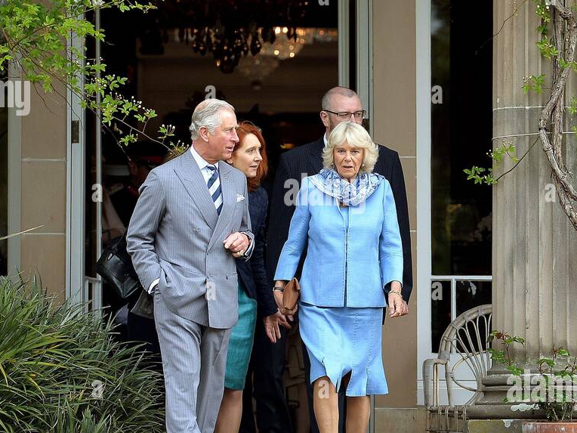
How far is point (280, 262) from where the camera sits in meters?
14.7

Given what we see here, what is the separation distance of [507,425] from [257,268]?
1607 millimetres

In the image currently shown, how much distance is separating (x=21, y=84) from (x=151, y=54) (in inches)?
403

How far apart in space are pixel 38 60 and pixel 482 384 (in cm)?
344

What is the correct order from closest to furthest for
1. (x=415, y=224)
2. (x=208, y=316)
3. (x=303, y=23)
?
(x=208, y=316) < (x=415, y=224) < (x=303, y=23)

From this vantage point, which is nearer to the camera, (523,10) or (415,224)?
(523,10)

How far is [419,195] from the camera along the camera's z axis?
19.0m

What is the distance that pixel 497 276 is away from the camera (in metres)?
15.7

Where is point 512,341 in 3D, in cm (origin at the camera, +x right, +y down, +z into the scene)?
(124, 69, 1542)

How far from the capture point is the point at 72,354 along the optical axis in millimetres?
14849

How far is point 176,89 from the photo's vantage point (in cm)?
3046

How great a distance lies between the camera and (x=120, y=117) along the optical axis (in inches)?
860

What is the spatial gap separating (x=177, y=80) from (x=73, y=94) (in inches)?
432

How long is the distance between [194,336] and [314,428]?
1.61 m

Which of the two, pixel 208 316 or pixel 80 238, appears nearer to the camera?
pixel 208 316

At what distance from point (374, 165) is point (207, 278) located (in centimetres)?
191

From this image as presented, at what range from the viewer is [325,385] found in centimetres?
1425

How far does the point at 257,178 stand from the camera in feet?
51.4

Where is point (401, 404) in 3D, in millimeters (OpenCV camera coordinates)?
(754, 1256, 18674)

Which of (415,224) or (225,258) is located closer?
(225,258)

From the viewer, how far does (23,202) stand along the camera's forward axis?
1901 centimetres

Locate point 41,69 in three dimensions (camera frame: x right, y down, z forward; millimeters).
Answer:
(-1475, -878, 16712)

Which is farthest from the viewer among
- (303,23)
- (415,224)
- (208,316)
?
(303,23)
